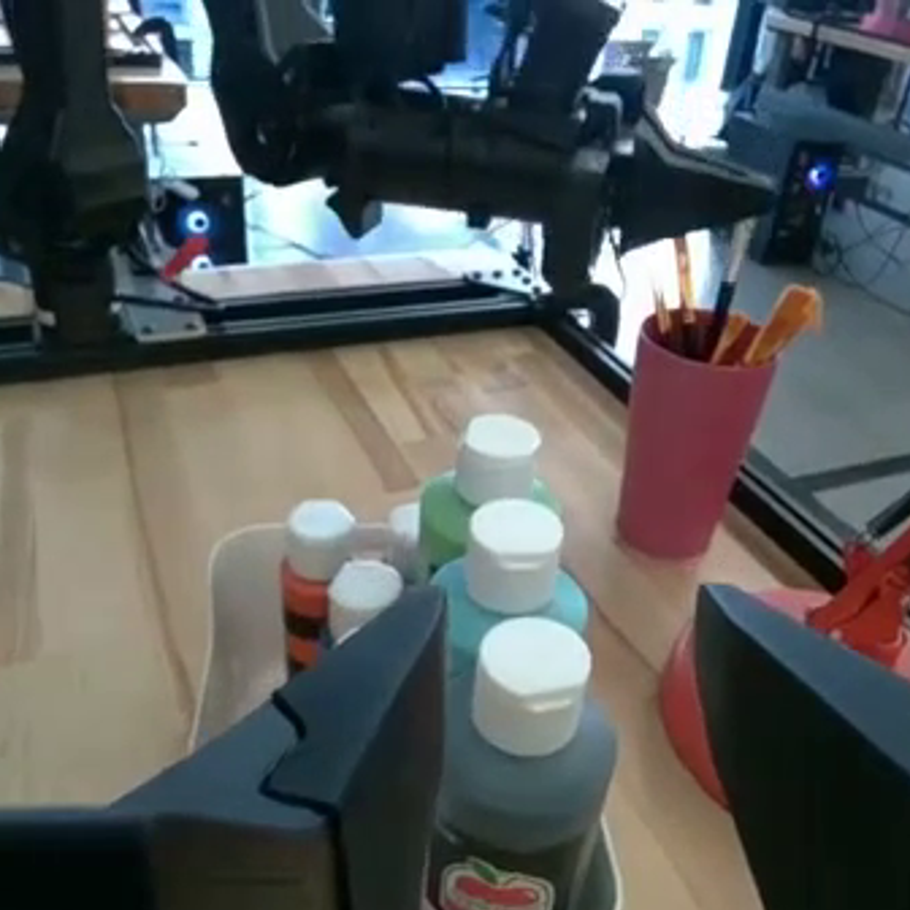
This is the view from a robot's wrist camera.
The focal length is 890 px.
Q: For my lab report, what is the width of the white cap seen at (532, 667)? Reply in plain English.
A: The white cap seen at (532, 667) measures 2.6 centimetres across.
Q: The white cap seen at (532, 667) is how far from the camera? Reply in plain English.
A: The white cap seen at (532, 667) sits 20.8 centimetres from the camera.
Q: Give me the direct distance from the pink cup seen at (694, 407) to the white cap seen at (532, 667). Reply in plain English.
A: The real-world distance between the pink cup seen at (694, 407) and the white cap seen at (532, 667) is approximately 28.3 centimetres.
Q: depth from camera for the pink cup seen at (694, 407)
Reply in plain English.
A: In camera coordinates, the pink cup seen at (694, 407) has a depth of 46.3 centimetres.
